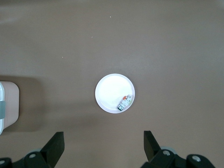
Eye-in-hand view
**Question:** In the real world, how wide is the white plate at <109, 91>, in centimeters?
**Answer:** Around 18.6 centimeters across.

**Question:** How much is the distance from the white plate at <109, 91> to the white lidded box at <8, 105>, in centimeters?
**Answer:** Looks like 41.2 centimeters.

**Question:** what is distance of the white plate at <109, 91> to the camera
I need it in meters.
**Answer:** Approximately 0.641 meters.

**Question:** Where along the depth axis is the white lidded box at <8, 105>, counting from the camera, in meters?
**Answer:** It's roughly 0.527 meters from the lens.

